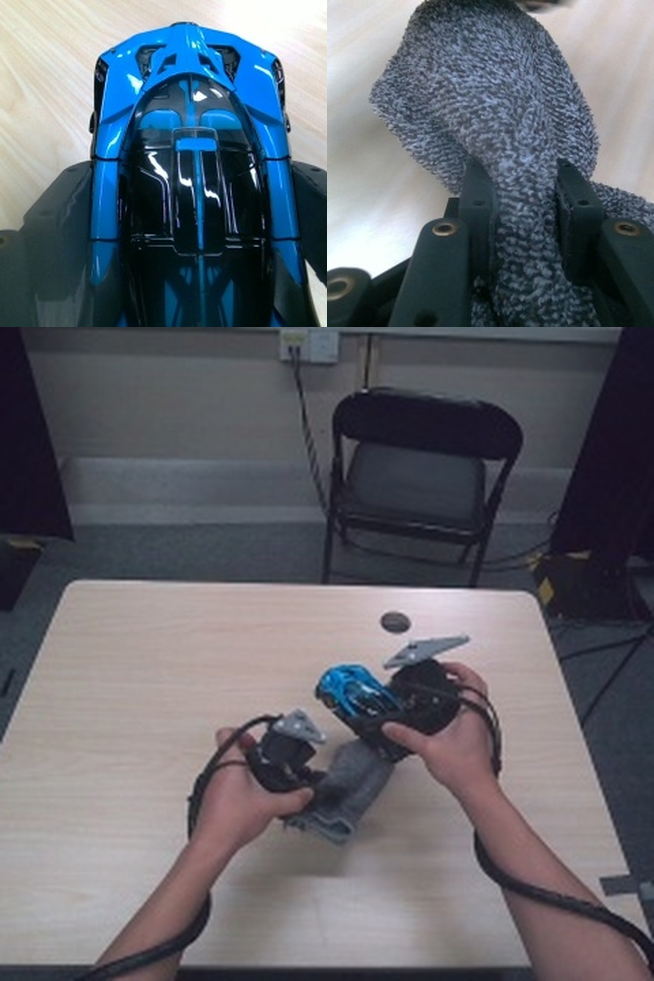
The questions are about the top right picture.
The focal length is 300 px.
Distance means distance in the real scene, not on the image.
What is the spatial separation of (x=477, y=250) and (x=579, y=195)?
0.095 ft

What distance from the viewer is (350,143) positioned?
6.43 inches

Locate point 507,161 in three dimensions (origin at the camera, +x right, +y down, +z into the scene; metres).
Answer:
(0.005, -0.001, 0.084)

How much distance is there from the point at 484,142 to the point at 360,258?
95 mm

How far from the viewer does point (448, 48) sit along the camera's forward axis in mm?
97

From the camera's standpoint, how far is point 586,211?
70mm

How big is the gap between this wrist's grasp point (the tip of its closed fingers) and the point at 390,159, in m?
0.08

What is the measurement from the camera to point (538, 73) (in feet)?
0.36

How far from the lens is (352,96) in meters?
0.18

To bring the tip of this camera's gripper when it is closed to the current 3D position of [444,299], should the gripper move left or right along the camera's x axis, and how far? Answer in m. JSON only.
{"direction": "left", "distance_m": 0.017}

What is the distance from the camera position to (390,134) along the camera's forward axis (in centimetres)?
17.1

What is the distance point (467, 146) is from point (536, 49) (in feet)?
0.17

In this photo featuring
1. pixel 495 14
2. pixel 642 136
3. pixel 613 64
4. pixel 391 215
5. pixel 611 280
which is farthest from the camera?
pixel 613 64

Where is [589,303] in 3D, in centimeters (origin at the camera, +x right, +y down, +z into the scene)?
(2.4, 3.5, 7.3)

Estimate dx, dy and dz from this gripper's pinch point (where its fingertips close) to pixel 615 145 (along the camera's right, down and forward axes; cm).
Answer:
(7.8, -2.0, 9.3)

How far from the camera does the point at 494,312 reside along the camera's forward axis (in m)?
0.07

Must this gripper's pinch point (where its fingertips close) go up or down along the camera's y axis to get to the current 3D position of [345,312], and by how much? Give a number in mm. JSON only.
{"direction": "down", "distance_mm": 17}

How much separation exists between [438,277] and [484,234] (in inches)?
0.79

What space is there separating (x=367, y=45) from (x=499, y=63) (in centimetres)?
13.8

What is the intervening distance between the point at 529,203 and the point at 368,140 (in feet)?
0.39

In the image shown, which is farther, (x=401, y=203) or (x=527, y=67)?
(x=401, y=203)

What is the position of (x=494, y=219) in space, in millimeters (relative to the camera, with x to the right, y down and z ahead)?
(1, 15, 76)

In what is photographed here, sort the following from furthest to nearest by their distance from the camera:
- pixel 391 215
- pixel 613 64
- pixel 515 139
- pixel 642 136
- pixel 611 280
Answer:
1. pixel 613 64
2. pixel 642 136
3. pixel 391 215
4. pixel 515 139
5. pixel 611 280

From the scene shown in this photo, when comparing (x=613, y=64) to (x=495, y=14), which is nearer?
(x=495, y=14)

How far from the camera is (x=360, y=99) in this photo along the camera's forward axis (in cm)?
17.6

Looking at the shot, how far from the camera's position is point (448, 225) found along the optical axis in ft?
0.23

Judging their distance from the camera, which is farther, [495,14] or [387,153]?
[387,153]
